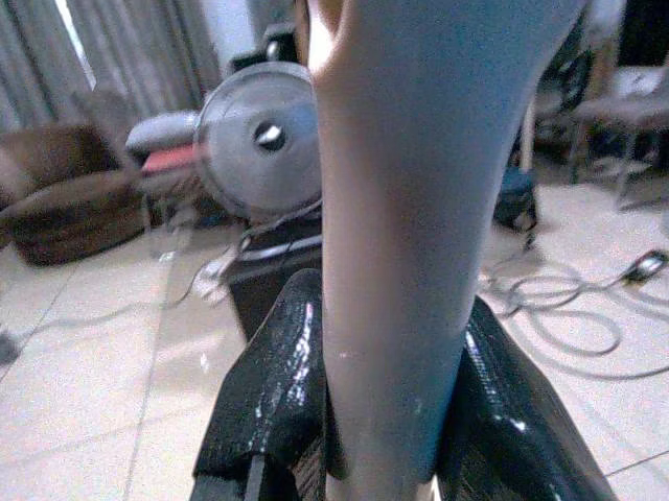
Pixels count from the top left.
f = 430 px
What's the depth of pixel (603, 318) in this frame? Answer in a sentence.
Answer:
It's roughly 112.9 centimetres from the lens.
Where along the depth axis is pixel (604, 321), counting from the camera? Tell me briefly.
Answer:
Close to 111.8 centimetres.
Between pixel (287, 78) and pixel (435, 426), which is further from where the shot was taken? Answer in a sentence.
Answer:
It would be pixel (287, 78).
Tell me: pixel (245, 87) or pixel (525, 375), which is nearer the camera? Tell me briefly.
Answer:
Pixel (525, 375).
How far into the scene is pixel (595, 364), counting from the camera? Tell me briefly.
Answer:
101.2 centimetres from the camera.
